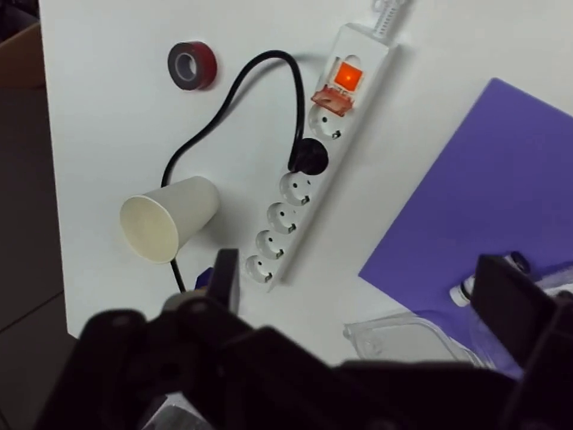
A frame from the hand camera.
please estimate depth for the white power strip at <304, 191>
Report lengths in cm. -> 49.0 centimetres
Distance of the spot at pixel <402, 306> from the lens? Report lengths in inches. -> 20.7 inches
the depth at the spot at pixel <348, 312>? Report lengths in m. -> 0.564 metres
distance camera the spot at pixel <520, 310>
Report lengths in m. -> 0.133 metres
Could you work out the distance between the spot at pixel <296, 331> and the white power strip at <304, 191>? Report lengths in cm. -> 23.1 centimetres
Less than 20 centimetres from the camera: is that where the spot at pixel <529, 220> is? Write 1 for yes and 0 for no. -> 0
